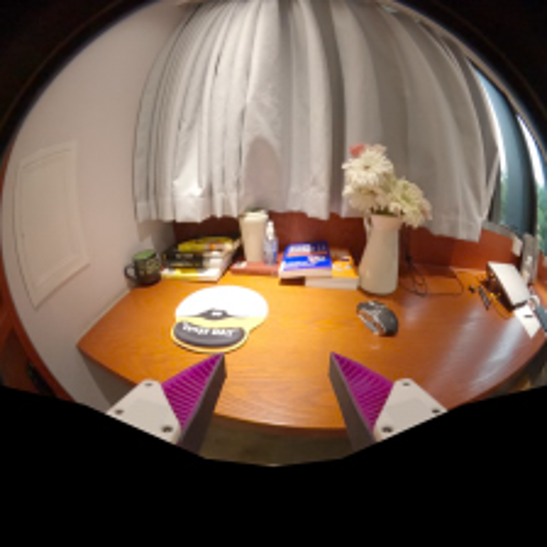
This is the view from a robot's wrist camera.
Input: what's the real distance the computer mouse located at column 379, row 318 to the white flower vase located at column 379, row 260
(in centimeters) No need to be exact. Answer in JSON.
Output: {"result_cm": 18}
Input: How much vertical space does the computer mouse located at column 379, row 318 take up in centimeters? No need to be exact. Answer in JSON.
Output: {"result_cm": 4}
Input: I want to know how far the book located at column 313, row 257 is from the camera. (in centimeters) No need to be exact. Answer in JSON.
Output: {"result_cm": 63}
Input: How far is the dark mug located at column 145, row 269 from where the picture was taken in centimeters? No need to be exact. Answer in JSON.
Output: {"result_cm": 58}
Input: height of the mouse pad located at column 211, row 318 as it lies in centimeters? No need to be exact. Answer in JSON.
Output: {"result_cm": 2}
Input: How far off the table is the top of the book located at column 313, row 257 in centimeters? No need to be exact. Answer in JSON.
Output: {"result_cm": 6}
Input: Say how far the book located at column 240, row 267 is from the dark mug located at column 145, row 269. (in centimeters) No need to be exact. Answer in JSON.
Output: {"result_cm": 31}
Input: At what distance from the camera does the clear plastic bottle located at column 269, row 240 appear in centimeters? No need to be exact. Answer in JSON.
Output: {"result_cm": 63}
